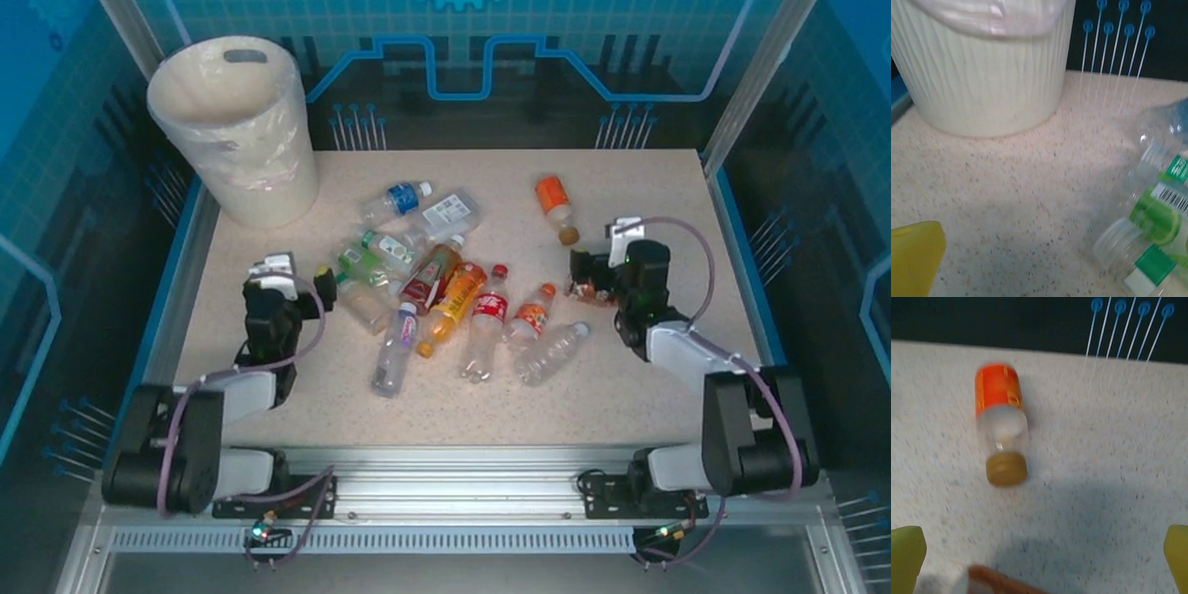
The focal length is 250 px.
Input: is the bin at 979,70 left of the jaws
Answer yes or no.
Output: Yes.
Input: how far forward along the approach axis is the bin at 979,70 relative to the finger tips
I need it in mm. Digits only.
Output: 184
